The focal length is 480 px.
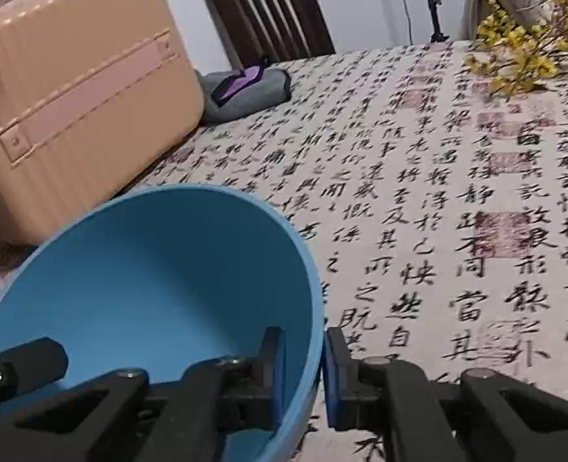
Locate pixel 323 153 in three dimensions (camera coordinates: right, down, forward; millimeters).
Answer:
(38, -75, 465)

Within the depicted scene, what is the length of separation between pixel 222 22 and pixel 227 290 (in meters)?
0.855

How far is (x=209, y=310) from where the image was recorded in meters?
0.208

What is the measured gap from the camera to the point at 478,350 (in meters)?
0.230

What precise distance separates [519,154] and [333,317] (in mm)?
219

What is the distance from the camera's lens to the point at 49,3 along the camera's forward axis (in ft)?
1.328

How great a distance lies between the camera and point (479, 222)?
31.1 cm

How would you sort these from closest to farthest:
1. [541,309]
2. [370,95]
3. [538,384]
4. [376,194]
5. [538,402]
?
[538,402] → [538,384] → [541,309] → [376,194] → [370,95]

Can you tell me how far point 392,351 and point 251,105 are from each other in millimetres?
451

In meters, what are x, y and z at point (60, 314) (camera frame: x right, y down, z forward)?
(-0.100, 0.037, 0.197)

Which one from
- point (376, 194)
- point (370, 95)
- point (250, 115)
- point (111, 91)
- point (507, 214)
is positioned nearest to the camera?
point (507, 214)

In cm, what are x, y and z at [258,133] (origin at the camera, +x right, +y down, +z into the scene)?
(-3.0, -11.5, 55.8)

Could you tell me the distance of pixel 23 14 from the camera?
0.383 metres

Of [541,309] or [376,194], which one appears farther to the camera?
[376,194]

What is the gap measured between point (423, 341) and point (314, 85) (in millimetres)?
482

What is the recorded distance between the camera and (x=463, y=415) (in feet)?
0.273

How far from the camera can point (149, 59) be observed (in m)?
0.525

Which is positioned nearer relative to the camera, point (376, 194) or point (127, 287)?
point (127, 287)

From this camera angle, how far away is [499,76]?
1.662 ft

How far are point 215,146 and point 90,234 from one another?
37.8 centimetres

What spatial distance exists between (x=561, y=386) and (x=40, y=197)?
449 mm

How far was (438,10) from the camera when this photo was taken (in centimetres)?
163.4

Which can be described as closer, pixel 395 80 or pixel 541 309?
pixel 541 309
